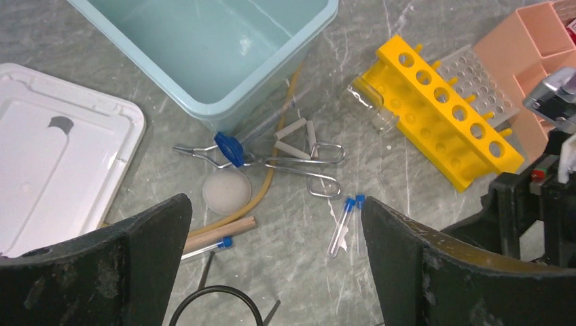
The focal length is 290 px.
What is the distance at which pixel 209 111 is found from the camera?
0.273m

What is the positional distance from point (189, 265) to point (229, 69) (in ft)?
0.928

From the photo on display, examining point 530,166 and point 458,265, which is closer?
point 458,265

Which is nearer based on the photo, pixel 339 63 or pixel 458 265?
pixel 458 265

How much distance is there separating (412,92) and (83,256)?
1.363 feet

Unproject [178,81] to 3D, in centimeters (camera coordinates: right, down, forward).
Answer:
(-15.8, -12.2, 42.8)

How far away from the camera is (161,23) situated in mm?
445

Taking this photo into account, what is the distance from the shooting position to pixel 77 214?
368 millimetres

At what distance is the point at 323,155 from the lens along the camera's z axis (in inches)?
16.92

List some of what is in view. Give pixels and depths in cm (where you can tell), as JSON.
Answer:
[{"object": "teal tub", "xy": [234, 68], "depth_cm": 44.1}, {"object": "wooden stick", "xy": [221, 230], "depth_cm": 37.8}, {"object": "silver wire triangles", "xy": [291, 150]}, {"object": "tan rubber hose", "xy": [265, 183], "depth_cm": 40.6}, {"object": "black wire ring stand", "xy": [216, 305]}, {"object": "yellow rack", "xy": [441, 112], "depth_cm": 36.5}]

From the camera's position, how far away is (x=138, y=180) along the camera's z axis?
0.391 m

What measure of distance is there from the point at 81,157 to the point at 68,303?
392mm

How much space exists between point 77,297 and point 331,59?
18.24 inches

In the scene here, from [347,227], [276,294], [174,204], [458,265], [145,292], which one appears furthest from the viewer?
[347,227]

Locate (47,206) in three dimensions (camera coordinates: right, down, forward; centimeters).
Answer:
(-30.3, 5.3, 36.7)

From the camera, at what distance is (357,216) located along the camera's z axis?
414 mm

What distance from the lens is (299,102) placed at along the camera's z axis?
0.444 meters

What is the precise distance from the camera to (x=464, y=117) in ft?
1.225
